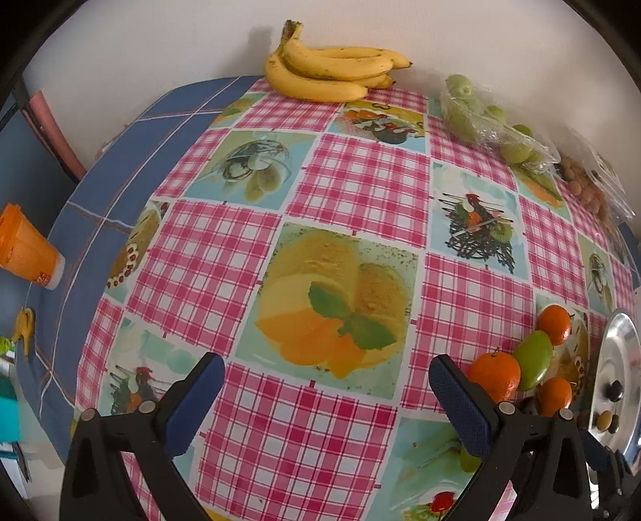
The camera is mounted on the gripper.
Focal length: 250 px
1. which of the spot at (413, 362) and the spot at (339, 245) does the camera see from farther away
Farther: the spot at (339, 245)
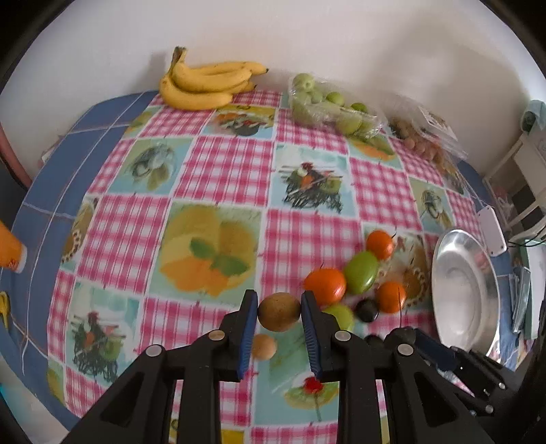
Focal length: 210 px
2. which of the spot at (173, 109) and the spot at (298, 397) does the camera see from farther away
Farther: the spot at (173, 109)
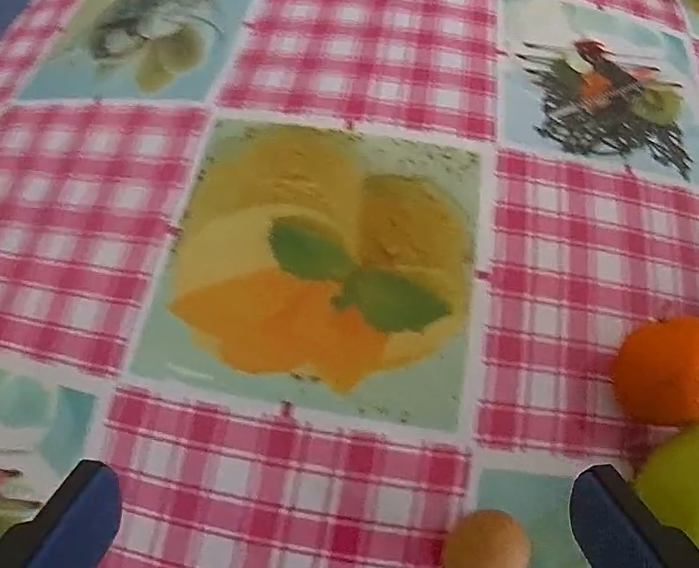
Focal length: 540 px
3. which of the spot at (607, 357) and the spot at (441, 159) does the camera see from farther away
Farther: the spot at (441, 159)
